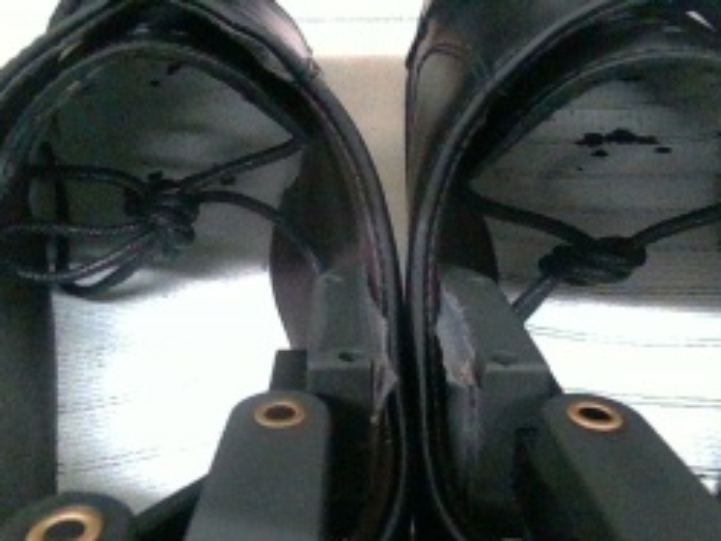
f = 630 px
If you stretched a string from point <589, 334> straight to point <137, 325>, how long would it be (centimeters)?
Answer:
The distance is about 15.9 cm.
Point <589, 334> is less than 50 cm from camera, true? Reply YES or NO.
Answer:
YES.
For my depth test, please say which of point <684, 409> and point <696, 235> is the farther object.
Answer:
Point <696, 235> is more distant.
